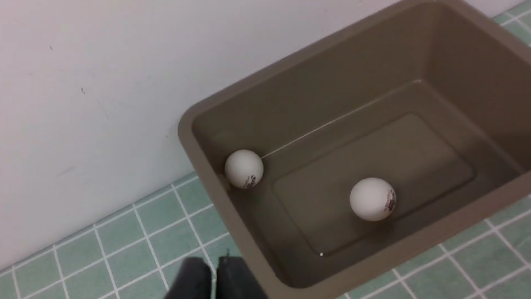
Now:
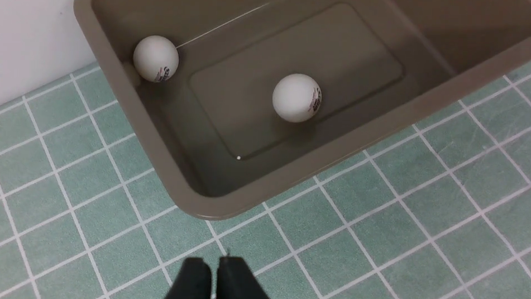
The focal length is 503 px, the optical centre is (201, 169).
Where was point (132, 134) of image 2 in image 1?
[225, 234]
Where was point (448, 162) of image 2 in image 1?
[526, 257]
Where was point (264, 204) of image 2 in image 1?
[347, 296]
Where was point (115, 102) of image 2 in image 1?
[210, 206]
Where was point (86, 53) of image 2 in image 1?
[185, 166]
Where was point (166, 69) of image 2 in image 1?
[252, 177]
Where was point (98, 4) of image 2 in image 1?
[196, 127]
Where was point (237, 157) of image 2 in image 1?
[320, 253]
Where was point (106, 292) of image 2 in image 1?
out of view
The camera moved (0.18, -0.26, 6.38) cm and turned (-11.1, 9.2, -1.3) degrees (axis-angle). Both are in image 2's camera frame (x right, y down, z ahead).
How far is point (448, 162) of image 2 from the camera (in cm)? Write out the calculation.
Same point in image 1: (526, 257)
Lens distortion: small
With the camera's turn undone = (526, 257) rotated by (11.1, -9.2, 1.3) degrees = (417, 161)
Disparity in x = 417 - 448 = -31 px
Pixels from centre = 417 - 201 = 216 px
Depth = (focal length × move right - pixels from centre × move ahead) / disparity = (503 × 0.18 - 216 × 6.38) / (-31) = (90.54 - 1378.08) / (-31) = -1287.54 / (-31) = 41.5 cm
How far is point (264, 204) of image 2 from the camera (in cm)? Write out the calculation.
Same point in image 1: (347, 296)
Lens distortion: small
With the camera's turn undone = (347, 296) rotated by (11.1, -9.2, 1.3) degrees = (258, 196)
Disparity in y = 196 - 204 = -8 px, too small to triangulate
Estimated depth ≈ 40.9 cm
